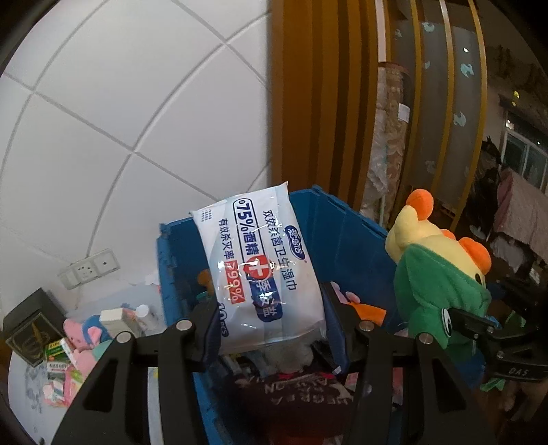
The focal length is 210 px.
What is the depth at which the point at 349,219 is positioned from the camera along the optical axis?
44.9cm

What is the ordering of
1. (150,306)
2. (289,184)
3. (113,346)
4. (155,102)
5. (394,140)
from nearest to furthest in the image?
(113,346) → (155,102) → (150,306) → (289,184) → (394,140)

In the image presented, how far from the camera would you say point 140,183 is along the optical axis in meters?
0.516

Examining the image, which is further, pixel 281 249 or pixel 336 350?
pixel 281 249

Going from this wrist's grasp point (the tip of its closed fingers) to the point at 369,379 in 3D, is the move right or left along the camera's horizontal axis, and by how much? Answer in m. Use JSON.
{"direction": "right", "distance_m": 0.030}

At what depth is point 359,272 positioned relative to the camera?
450 mm

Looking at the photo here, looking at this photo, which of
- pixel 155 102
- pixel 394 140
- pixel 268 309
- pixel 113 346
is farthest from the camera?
pixel 394 140

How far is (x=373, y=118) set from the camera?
2.460 ft

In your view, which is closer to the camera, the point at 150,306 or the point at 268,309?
the point at 268,309

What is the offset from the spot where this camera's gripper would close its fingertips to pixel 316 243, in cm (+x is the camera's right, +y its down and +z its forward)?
(12.1, -0.2, 45.2)

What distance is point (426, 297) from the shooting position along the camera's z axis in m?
0.124

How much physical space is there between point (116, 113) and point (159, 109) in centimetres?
12.5

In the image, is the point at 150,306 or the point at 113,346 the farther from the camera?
the point at 150,306

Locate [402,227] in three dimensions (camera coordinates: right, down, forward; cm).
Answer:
(12.8, -0.4, 18.1)

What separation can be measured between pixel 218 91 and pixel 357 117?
52.5 centimetres

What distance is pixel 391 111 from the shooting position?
83.3cm

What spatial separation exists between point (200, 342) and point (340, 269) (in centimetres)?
48.5

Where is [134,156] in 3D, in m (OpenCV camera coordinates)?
(-0.386, -0.210, 0.467)

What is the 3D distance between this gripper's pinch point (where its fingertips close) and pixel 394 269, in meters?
0.333

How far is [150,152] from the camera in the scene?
494 mm

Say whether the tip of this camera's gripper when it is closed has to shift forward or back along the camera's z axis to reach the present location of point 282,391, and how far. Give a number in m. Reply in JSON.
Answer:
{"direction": "forward", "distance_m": 0.099}

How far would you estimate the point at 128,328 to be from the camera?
0.397 m

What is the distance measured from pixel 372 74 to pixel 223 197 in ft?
2.608

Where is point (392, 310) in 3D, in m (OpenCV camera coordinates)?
(0.253, 0.168, 0.372)

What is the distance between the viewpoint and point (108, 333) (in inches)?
15.52

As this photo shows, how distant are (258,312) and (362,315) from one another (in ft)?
1.226

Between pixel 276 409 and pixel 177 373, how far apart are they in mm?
229
